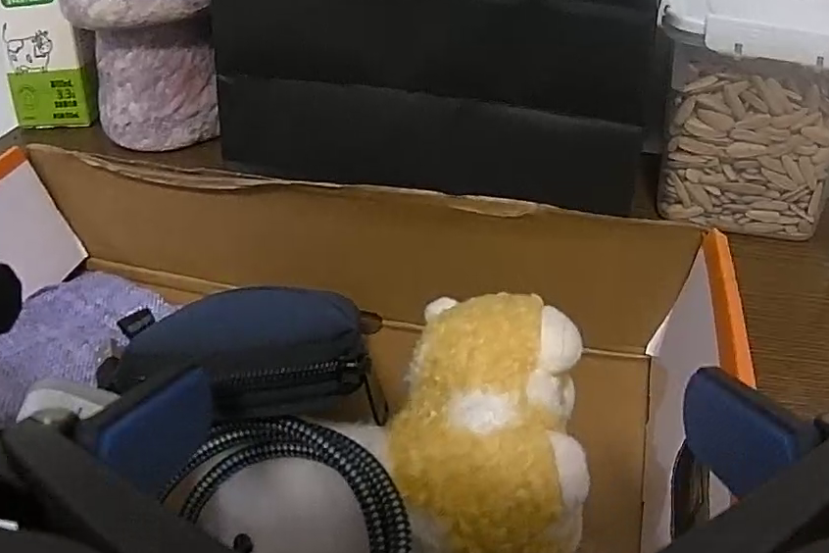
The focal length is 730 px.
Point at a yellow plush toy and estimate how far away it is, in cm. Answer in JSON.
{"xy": [483, 462], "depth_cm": 19.0}
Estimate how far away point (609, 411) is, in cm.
27.9
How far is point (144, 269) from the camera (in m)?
0.348
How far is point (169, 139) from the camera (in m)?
0.479
